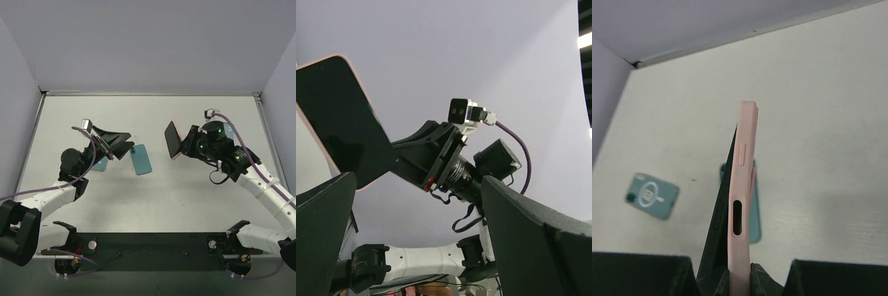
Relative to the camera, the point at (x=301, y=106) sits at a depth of 24 centimeters.
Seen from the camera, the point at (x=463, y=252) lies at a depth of 55 centimeters.
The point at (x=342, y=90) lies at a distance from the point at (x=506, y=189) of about 21 centimeters.
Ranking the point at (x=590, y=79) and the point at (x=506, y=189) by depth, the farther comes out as the point at (x=590, y=79).
